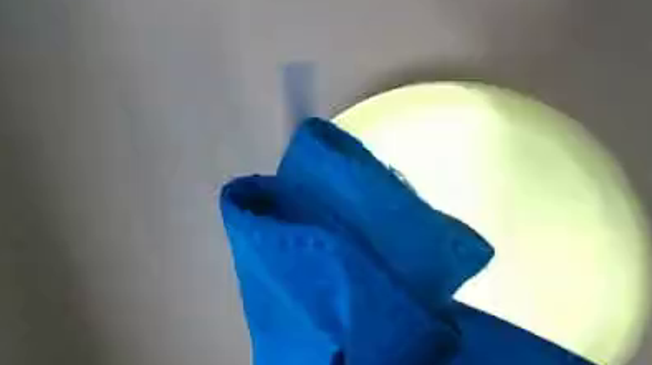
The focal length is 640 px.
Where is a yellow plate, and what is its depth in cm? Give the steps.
Pixel: (487, 152)
Endpoints: (435, 82), (627, 359)
Span in pixels = sqrt((627 - 435)^2 + (359 - 82)^2) = 337 px
Physical span: about 16.5 cm
Distance = focal length * physical span / span in pixels = 640 * 16.5 / 337 = 31.3 cm
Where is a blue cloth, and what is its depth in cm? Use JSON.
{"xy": [351, 268], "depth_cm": 13.1}
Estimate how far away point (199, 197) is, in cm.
35.0
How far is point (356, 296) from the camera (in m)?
0.130
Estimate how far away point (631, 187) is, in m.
0.300
